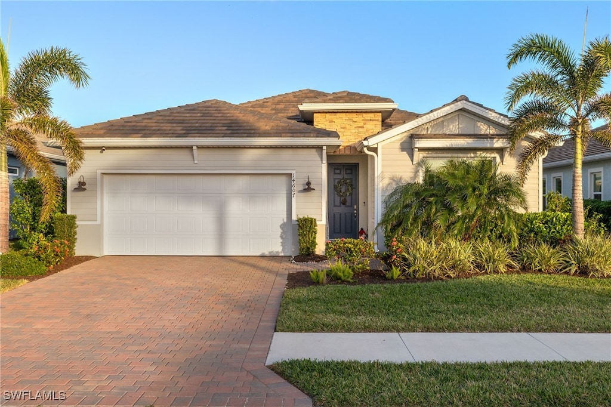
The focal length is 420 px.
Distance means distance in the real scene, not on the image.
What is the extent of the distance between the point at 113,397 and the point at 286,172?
8404 millimetres

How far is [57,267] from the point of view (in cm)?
1007

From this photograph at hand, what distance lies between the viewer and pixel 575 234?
393 inches

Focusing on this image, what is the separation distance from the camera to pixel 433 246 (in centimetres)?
900

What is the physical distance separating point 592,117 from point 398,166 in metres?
4.70

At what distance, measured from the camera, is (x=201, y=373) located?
4.30 meters

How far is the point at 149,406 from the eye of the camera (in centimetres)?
362

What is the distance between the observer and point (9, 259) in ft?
29.7

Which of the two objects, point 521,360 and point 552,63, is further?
point 552,63

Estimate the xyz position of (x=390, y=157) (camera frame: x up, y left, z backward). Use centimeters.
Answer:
(129, -240, -1192)

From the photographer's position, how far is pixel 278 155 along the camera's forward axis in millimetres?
11688

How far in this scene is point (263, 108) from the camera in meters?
16.1

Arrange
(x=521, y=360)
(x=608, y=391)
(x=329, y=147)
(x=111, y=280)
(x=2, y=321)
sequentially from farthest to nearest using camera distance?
(x=329, y=147), (x=111, y=280), (x=2, y=321), (x=521, y=360), (x=608, y=391)

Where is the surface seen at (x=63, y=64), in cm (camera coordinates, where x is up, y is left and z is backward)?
(334, 582, -1016)

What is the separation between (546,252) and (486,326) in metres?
4.70

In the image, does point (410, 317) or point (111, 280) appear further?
point (111, 280)

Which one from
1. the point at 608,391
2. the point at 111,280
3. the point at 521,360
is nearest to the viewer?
the point at 608,391

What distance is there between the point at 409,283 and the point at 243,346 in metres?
4.04

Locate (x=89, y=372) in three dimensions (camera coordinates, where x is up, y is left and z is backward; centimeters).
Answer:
(-172, 219, -430)

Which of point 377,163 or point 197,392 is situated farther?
point 377,163

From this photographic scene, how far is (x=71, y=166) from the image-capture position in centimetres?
1064

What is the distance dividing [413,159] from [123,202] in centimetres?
821

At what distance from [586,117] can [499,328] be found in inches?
276
